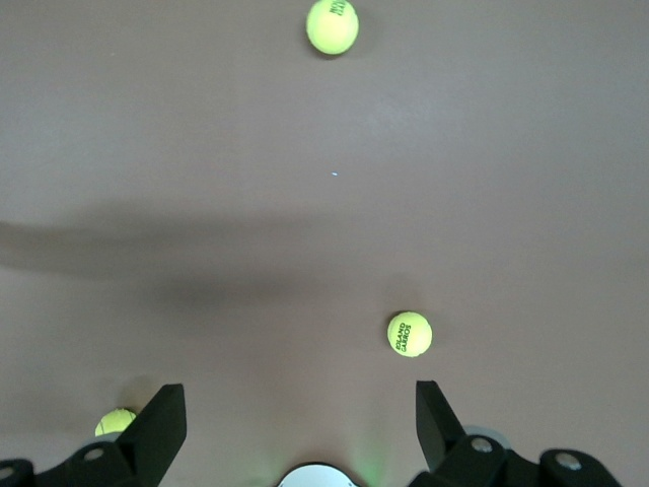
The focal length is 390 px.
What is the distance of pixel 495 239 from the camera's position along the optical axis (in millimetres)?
617

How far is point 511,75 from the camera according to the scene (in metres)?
0.564

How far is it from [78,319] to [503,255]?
70.7 centimetres

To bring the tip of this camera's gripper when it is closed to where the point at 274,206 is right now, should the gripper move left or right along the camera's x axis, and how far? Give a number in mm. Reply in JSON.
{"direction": "left", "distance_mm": 71}

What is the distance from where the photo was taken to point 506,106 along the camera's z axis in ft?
1.882

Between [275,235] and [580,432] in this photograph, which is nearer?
[275,235]

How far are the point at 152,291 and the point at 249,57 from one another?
1.302 ft

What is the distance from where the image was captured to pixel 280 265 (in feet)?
2.067

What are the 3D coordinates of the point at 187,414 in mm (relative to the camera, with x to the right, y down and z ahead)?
(-248, 300, 691)

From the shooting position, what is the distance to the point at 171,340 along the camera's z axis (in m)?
0.660

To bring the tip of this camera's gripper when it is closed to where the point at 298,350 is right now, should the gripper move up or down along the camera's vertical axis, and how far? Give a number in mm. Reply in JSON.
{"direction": "down", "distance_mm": 118}

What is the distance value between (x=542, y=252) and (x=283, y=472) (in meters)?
0.594

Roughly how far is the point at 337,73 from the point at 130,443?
1.811ft

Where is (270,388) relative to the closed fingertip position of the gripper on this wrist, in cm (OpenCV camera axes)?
(-8.7, 18.8, 51.4)

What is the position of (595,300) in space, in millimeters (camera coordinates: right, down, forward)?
(440, 91, 637)

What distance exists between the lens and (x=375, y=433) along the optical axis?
695mm

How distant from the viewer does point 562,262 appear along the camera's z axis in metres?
0.623

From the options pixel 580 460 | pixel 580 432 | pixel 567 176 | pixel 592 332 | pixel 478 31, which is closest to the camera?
pixel 580 460

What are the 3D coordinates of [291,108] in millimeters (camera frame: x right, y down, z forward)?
(-52, -202, 578)

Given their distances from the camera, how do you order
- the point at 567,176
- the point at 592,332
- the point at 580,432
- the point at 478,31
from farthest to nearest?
the point at 580,432
the point at 592,332
the point at 567,176
the point at 478,31

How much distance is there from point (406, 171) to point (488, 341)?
317mm

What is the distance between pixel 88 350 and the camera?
2.185 feet

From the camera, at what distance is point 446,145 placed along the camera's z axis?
1.926 ft

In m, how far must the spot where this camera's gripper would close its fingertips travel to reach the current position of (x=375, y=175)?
0.472

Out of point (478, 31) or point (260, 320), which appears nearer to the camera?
point (478, 31)

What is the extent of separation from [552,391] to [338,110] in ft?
1.949

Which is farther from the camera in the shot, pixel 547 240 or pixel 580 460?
pixel 547 240
